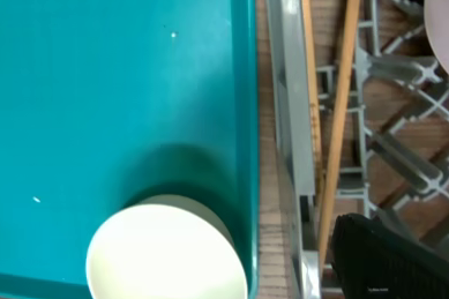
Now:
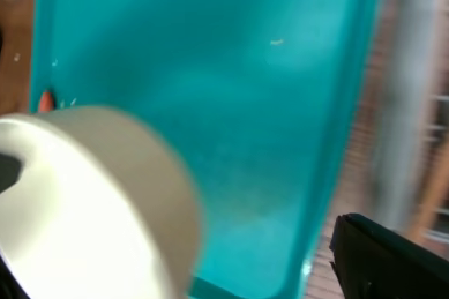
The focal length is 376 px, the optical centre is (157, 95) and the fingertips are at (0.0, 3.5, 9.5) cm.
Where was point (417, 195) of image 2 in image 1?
[322, 162]
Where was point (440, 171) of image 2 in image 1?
[333, 136]
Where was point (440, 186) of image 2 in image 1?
[338, 149]
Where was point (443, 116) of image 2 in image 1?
[326, 85]
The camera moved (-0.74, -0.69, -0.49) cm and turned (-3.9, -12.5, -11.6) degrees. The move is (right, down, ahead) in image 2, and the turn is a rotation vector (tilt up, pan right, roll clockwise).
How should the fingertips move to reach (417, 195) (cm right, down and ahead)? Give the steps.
Same point in image 1: (322, 162)
Lens distortion: small
Without the rotation = (322, 162) rotated by (3.9, 12.5, 11.6) degrees = (411, 187)
Disparity in y = 187 - 195 = -8 px, too small to triangulate
Estimated depth ~ 23.4 cm
Right of the camera ~ 16.4 cm
Down from the camera ~ 6.3 cm
Offset = (right, down, depth) - fingertips = (16.4, 6.3, 23.4) - (0.0, 3.5, 9.5) = (16.4, 2.8, 13.9) cm
Would the fingertips close on that exact spot? no
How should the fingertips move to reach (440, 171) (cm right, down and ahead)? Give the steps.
Same point in image 1: (333, 136)
Lens distortion: small
Without the rotation = (333, 136) rotated by (3.9, 12.5, 11.6) degrees = (432, 162)
Disparity in y = 162 - 171 = -9 px, too small to triangulate
Estimated depth ~ 22.0 cm
Right of the camera ~ 16.8 cm
Down from the camera ~ 4.5 cm
Offset = (right, down, depth) - fingertips = (16.8, 4.5, 22.0) - (0.0, 3.5, 9.5) = (16.8, 1.0, 12.5) cm
Would the fingertips close on that exact spot? no
